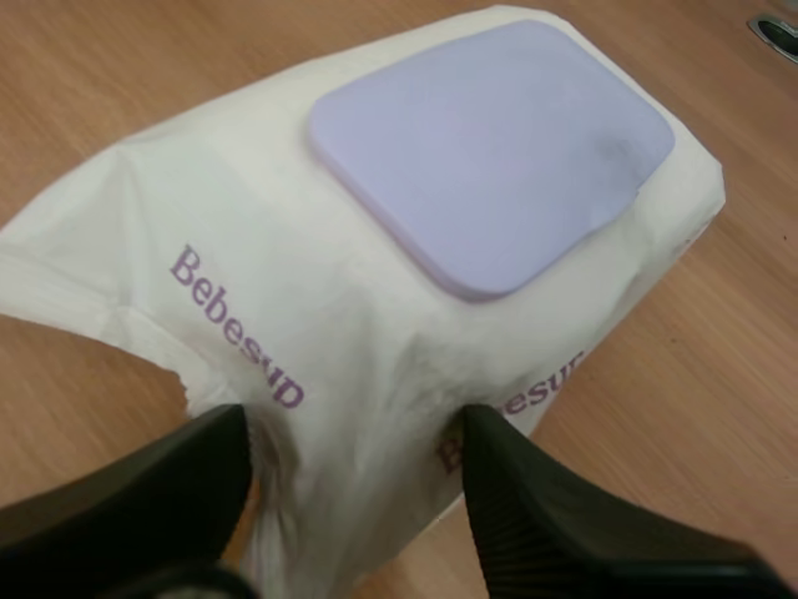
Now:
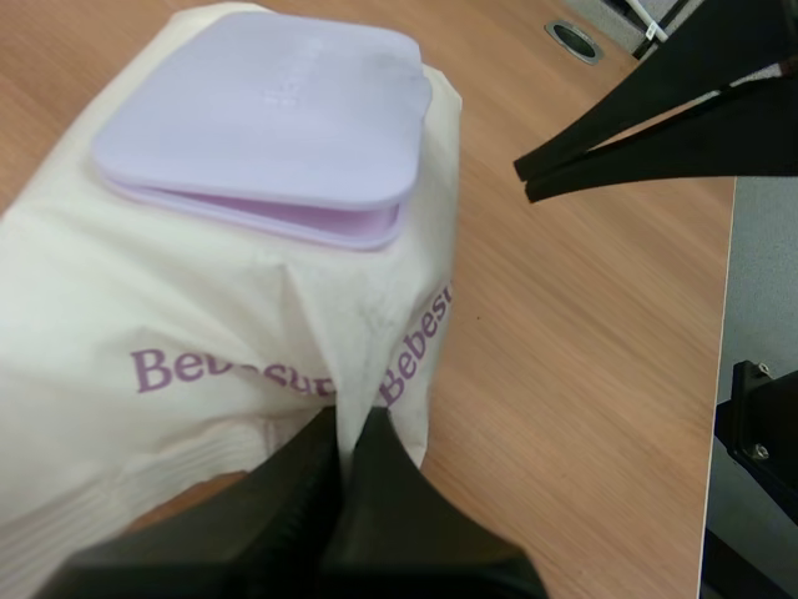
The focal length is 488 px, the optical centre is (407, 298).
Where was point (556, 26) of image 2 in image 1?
[761, 22]
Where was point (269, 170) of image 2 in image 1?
[539, 192]
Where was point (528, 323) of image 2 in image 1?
[729, 362]
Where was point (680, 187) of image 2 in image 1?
out of view
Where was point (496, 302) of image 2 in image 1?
[695, 335]
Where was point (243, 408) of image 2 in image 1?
moved
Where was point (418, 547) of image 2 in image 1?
on the gripper
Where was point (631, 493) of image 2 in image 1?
out of view
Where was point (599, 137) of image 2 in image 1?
out of view
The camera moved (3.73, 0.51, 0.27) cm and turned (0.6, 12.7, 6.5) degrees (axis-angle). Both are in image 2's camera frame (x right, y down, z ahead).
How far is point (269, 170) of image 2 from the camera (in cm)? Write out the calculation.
Match in image 1: (539, 192)
Lens distortion: small
Without the rotation = (539, 192) rotated by (-0.6, -12.7, -6.5) degrees = (416, 193)
Parallax in x = 416 - 269 = 147 px
Pixels from centre = 416 - 407 = 9 px
Depth = (focal length * move right - pixels from centre * move ahead) / parallax = (488 * 3.73 - 9 * 0.27) / 147 = (1820.24 - 2.43) / 147 = 1817.81 / 147 = 12.4 cm
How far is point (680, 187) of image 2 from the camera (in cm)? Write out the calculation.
Match in image 1: out of view, so can't triangulate
Depth by eye ≈ 41.8 cm
